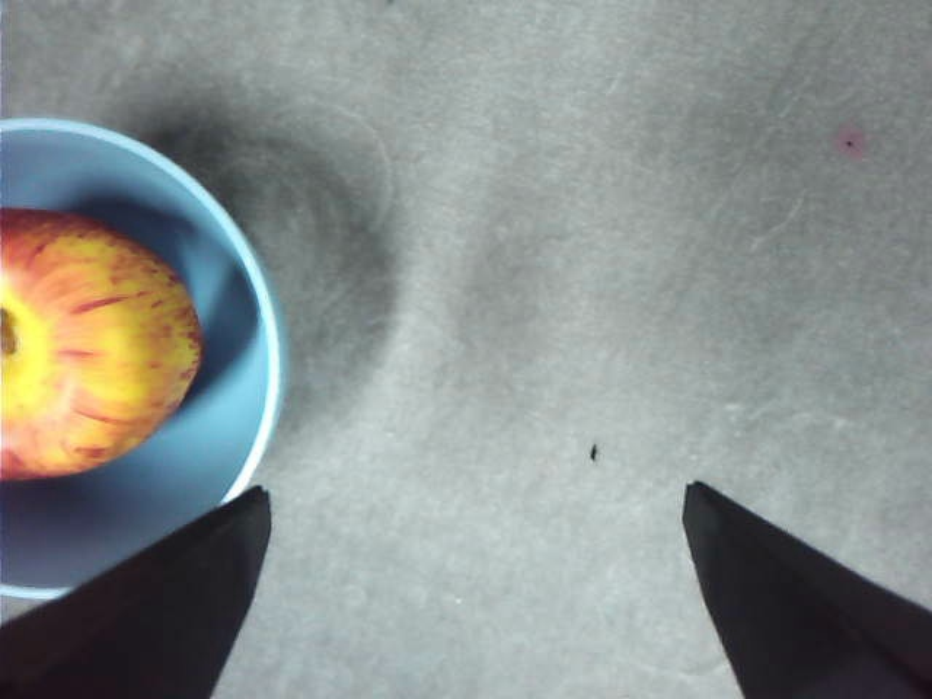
Question: Is the apple left or right of the gripper, and by how much?
Answer: left: 3.6 inches

Question: Is the target, the blue bowl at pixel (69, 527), left or right of where the fingers are?
Answer: left

Question: Per the end effector's camera, does it need to go up or down to point at the apple?
Answer: up

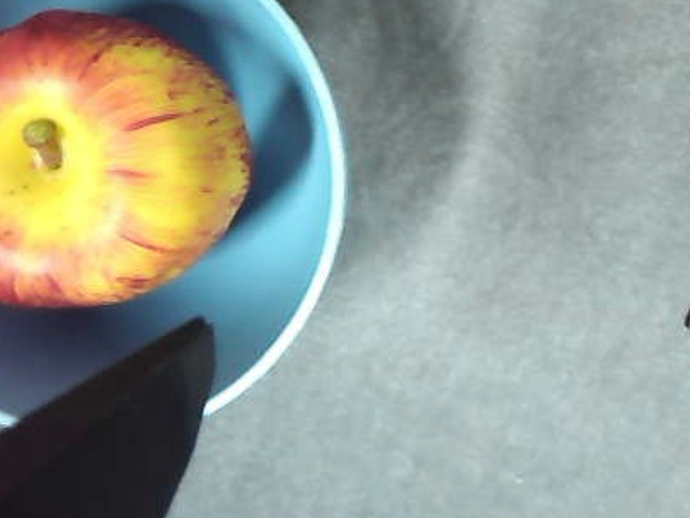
Question: Is the apple left or right of the gripper, and by how much?
Answer: left: 3.4 inches

Question: Is the target, the blue bowl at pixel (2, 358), left or right of where the fingers are?
Answer: left

Question: Per the end effector's camera, does it need to go up or down to point at the blue bowl?
Answer: down

